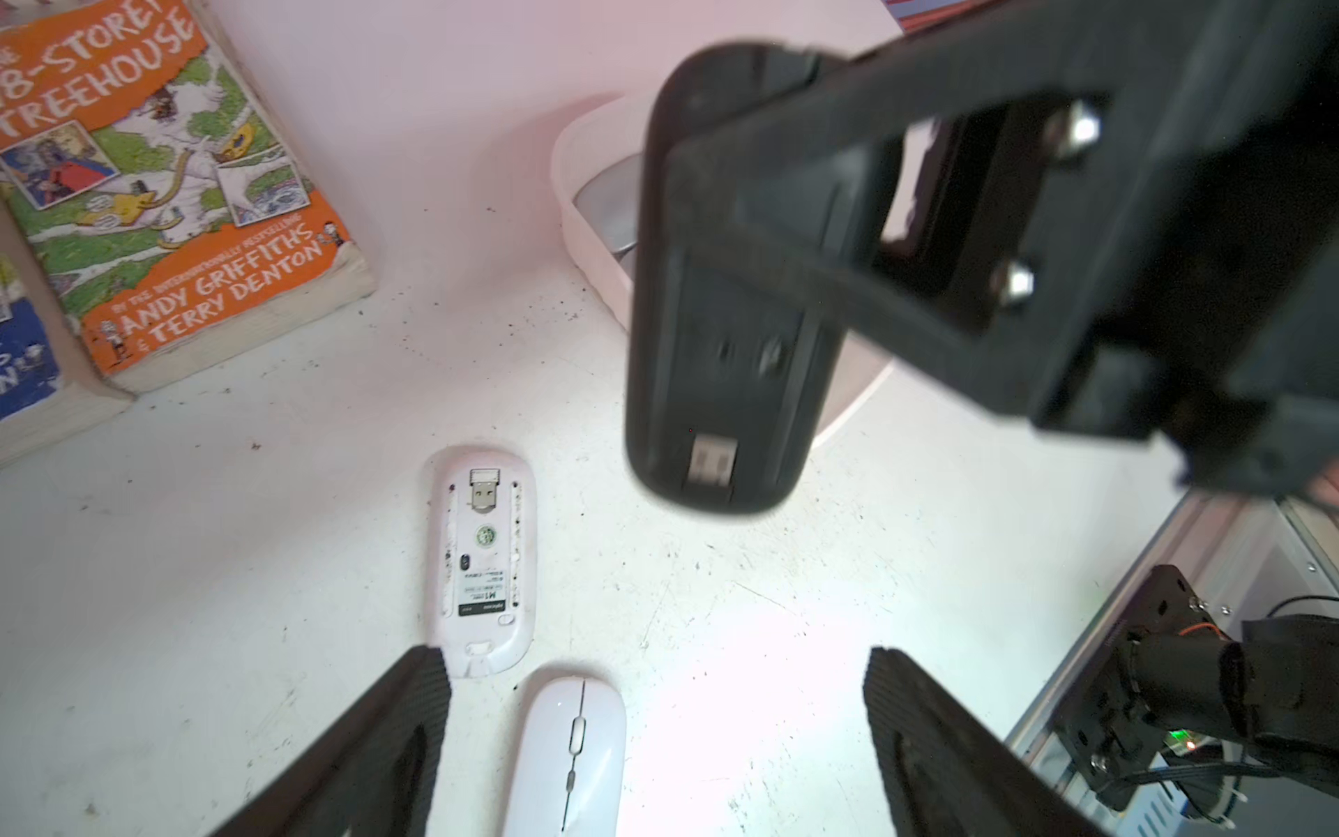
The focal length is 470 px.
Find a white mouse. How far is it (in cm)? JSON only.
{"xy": [574, 736], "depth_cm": 24.7}
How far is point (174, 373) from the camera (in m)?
0.250
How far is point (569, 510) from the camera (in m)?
0.297
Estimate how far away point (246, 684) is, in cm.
23.3
